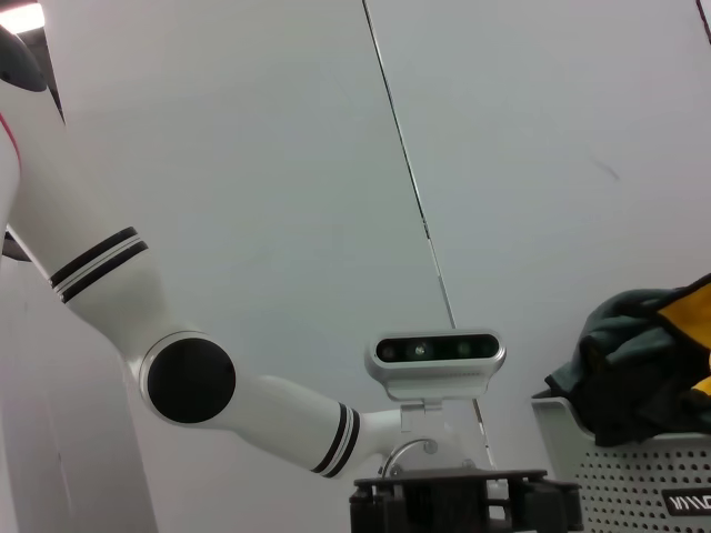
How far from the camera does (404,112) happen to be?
81.0 centimetres

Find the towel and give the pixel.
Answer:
(638, 360)

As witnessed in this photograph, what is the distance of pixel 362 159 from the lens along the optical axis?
0.814 metres

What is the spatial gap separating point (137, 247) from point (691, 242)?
23.53 inches

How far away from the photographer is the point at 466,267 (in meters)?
0.802

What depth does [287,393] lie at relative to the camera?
0.501 m

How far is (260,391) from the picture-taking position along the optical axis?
0.489 m

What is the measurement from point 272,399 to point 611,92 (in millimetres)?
539

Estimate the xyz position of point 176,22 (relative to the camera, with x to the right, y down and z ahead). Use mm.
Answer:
(-228, -300, 829)

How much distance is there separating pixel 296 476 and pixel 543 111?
517 millimetres

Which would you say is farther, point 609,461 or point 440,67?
point 440,67

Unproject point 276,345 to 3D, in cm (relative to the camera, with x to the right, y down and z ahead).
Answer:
(-10.5, 9.4, 81.0)

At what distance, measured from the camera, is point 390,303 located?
81.0cm

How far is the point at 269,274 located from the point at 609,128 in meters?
0.432

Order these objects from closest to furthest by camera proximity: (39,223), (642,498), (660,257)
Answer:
(39,223)
(642,498)
(660,257)

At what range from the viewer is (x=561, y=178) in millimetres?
785

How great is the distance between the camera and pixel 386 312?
810mm

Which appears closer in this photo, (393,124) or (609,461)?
(609,461)
